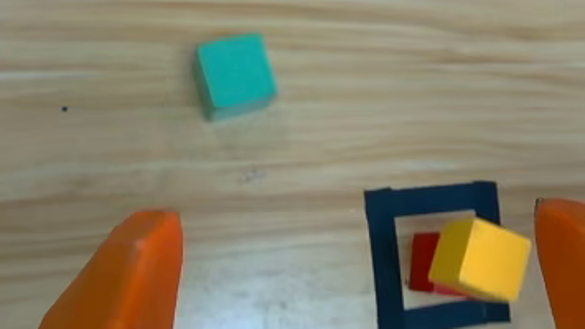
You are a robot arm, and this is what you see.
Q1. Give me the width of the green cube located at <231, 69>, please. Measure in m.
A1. To fit around the green cube located at <231, 69>, the fingers should spread 0.045 metres.

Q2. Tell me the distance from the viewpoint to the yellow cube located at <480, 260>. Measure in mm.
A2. The distance between the lens and the yellow cube located at <480, 260> is 376 millimetres.

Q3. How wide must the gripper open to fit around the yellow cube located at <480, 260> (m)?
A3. The width across the yellow cube located at <480, 260> works out to 0.053 metres.

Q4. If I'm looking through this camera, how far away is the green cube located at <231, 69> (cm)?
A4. In camera coordinates, the green cube located at <231, 69> has a depth of 38.8 centimetres.

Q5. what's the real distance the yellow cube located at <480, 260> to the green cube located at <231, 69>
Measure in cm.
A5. The yellow cube located at <480, 260> and the green cube located at <231, 69> sit about 18.5 centimetres from each other.

